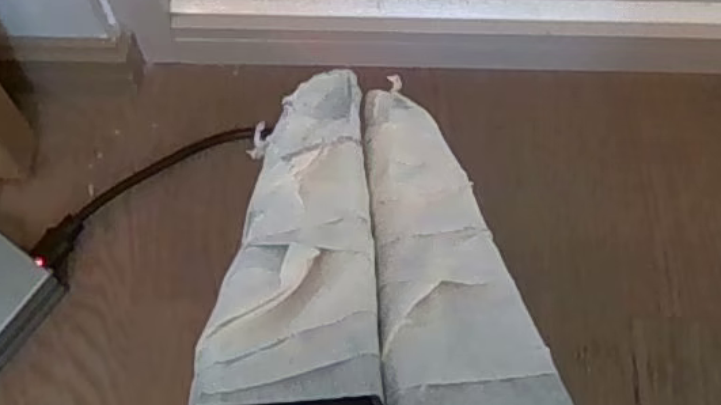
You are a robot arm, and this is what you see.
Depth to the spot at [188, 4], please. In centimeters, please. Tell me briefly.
Roughly 75.4 cm.
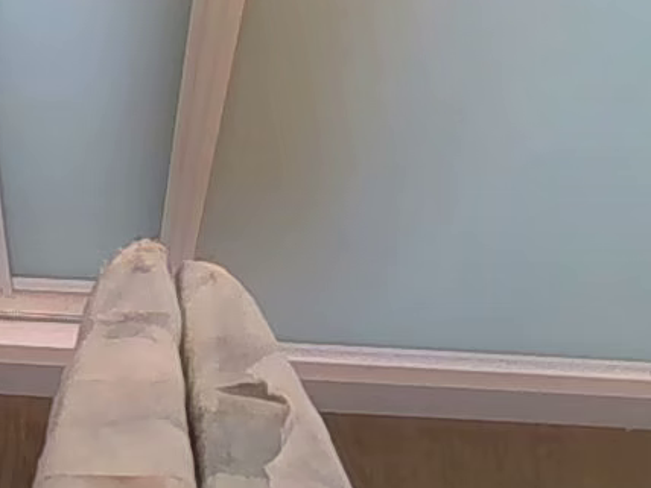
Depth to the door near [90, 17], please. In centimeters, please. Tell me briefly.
Roughly 46.5 cm.
